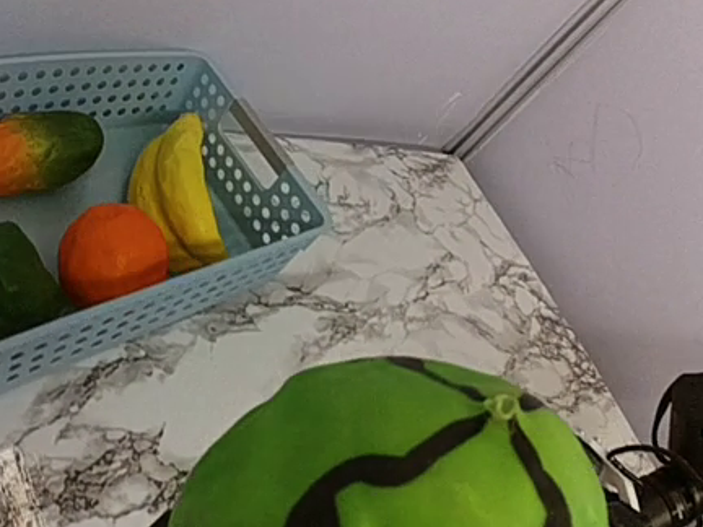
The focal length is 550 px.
Prompt: Judging from the image, how far is the spot at (101, 17) from the spot at (74, 72) in mm?
Response: 51

Prompt: Distance of the spot at (57, 145) from the lens in mm?
Response: 350

Prompt: Say the depth of the spot at (334, 140). [mm]
Response: 680

